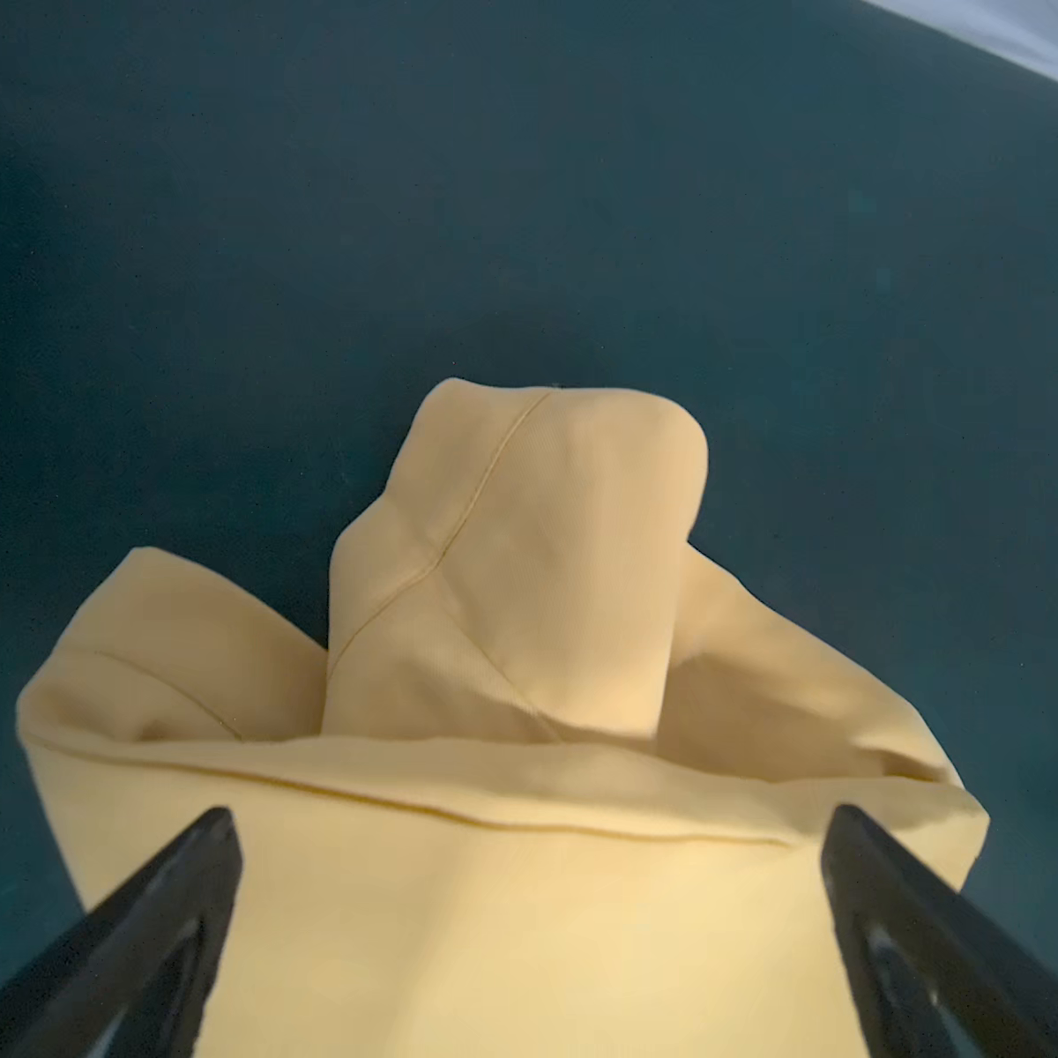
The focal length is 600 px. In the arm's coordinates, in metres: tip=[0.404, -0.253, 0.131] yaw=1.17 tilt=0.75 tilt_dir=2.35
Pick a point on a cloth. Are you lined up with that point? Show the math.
Cloth: pixel (534, 787)
Going straight down, the gripper lands at: (460, 798)
Gap right in the picture: about 0.018 m
Gap up in the picture: about 0.001 m
Picture right, in the arm's axes = (cos(yaw), sin(yaw)) = (cos(1.17), sin(1.17)) = (0.390, 0.921)
Picture up, in the arm's axes = (-sin(yaw), cos(yaw)) = (-0.921, 0.390)
Move = gap right * picture right + gap up * picture up = 0.018 * (0.390, 0.921) + 0.001 * (-0.921, 0.390) = (0.006, 0.017) m
New position = tip + move = (0.404, -0.253) + (0.006, 0.017) = (0.410, -0.236) m
Length of the move = sqrt(0.006^2 + 0.017^2) = 0.018 m
Lined up (within 0.02 m)? 0.018 < 0.02, so yes
